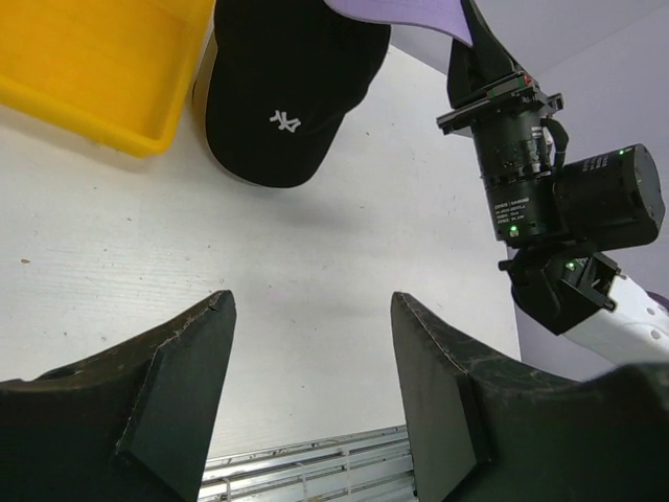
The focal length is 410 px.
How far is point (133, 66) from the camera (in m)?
0.493
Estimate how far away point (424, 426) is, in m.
0.099
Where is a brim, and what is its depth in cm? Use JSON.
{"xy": [273, 157], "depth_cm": 50.2}
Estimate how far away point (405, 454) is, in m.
0.619
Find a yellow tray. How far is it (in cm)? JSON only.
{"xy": [100, 68], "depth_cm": 47.0}
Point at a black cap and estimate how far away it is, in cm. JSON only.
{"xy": [296, 63], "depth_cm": 38.6}
